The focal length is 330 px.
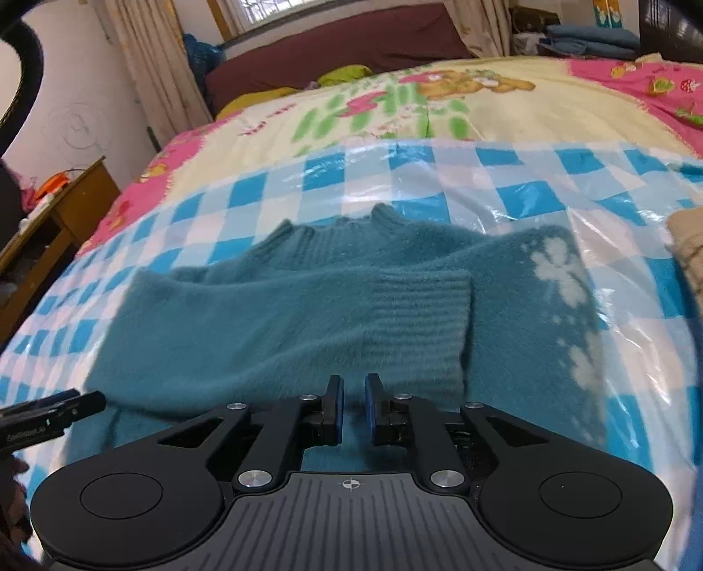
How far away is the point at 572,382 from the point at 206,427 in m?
0.160

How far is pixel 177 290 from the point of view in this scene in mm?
280

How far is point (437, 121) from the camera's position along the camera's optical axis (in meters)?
0.400

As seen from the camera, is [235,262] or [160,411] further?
[235,262]

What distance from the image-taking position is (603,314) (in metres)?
0.179

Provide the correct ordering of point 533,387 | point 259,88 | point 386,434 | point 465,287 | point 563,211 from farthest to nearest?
point 259,88 → point 563,211 → point 465,287 → point 533,387 → point 386,434

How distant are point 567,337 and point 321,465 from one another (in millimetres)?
149

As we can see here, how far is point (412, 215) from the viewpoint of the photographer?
0.294 meters

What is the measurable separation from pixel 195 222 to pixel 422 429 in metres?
0.426

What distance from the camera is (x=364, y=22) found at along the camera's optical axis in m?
1.308

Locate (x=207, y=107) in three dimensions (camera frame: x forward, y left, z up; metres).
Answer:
(1.731, 0.961, 1.294)

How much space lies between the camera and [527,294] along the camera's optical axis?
0.569 feet

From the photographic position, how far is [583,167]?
287 mm

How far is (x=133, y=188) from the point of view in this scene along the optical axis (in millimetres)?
724

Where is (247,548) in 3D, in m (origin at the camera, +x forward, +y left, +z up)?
(0.039, 0.017, -0.039)

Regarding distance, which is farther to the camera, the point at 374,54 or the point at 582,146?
the point at 374,54

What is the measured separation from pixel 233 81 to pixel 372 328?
213.6cm
